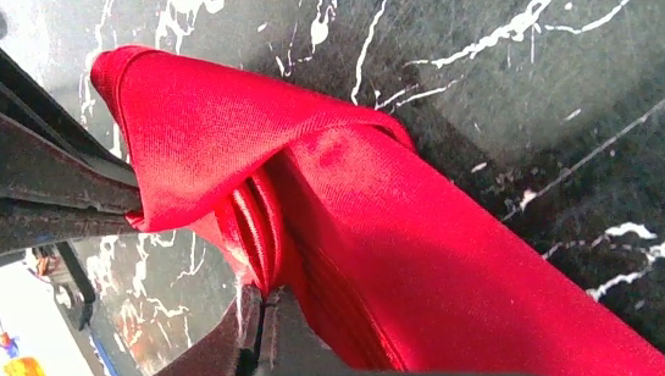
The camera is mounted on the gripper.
(1) distance camera the spot at (431,14)
Solution: The camera is 120 mm from the spot at (431,14).
(2) is the camera less than 300 mm away from the spot at (254,4)
Yes or no?
Solution: yes
(3) whether the spot at (564,294) is farther from the viewer than the spot at (18,202)
Yes or no?
Solution: no
